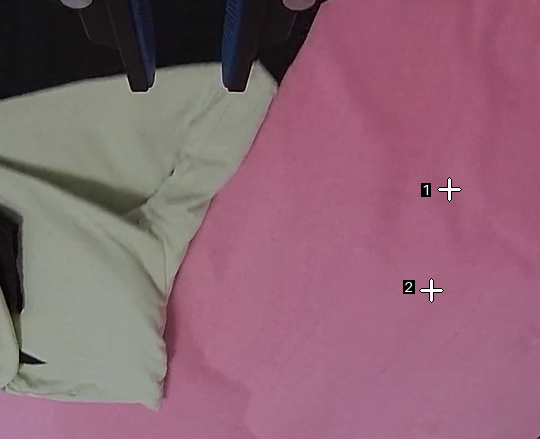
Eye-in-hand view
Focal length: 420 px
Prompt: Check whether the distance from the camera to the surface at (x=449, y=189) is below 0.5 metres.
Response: yes

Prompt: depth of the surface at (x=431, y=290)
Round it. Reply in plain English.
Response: About 0.34 metres.

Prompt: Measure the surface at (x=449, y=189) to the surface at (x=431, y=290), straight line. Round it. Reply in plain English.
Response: Roughly 0.10 metres in a straight line.

